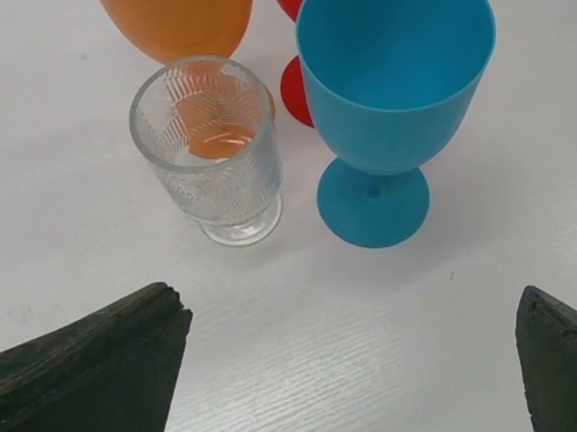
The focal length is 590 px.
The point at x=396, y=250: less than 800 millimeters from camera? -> yes
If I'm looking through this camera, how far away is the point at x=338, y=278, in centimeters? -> Close to 36.9 centimeters.
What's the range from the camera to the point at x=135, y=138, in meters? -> The camera is 0.289 meters from the point at x=135, y=138.
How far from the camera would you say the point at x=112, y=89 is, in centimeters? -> About 44.3 centimeters from the camera.
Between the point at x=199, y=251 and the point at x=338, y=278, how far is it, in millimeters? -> approx 91 millimeters
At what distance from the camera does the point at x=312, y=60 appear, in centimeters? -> It's 26.7 centimeters away.
